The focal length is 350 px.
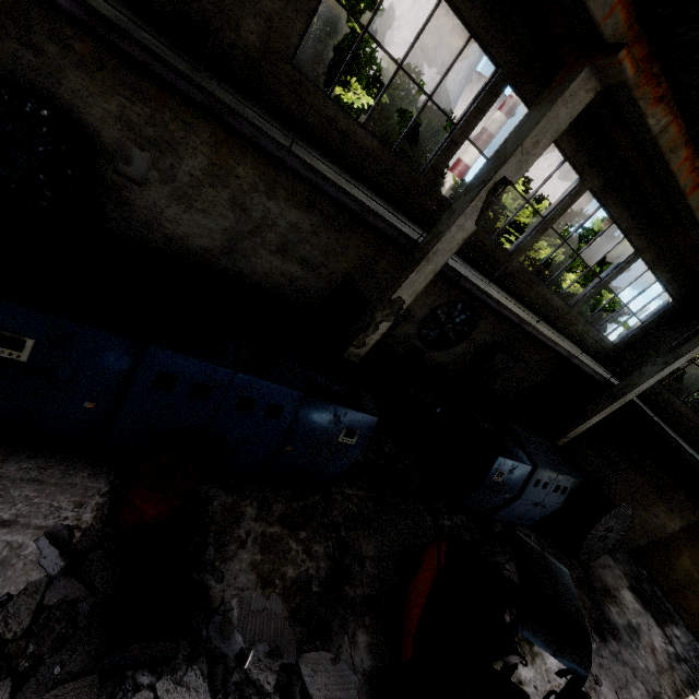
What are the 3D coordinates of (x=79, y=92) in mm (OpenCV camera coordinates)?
(-4958, -4717, 6410)

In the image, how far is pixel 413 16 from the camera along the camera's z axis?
59188 mm

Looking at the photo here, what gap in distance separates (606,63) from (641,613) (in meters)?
13.9

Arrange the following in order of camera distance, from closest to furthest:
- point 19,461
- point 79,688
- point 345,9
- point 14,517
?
point 79,688, point 14,517, point 19,461, point 345,9

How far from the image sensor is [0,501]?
3691 mm

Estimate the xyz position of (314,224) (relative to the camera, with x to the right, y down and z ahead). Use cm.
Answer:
(-90, -318, 889)

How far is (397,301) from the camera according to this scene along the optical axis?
7.36 metres

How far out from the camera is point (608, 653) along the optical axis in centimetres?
805

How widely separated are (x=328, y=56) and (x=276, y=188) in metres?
8.20

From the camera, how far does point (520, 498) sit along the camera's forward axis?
8.57 metres

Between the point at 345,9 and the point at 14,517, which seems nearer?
the point at 14,517

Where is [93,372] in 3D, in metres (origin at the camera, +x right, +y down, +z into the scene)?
(-2.87, 0.26, 3.91)

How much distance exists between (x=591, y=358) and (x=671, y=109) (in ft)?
34.8

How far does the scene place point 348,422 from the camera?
5.67 m

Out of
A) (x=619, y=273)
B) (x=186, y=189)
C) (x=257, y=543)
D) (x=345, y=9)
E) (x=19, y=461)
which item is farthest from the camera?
(x=619, y=273)

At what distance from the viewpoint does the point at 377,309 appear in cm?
750

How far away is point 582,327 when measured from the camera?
13734mm

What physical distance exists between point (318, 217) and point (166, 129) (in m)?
3.57

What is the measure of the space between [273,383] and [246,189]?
5434 millimetres

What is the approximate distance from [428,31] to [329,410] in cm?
7849

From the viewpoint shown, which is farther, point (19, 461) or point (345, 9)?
point (345, 9)

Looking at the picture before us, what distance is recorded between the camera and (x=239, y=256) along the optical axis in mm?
9031

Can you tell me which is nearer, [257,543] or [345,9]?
[257,543]
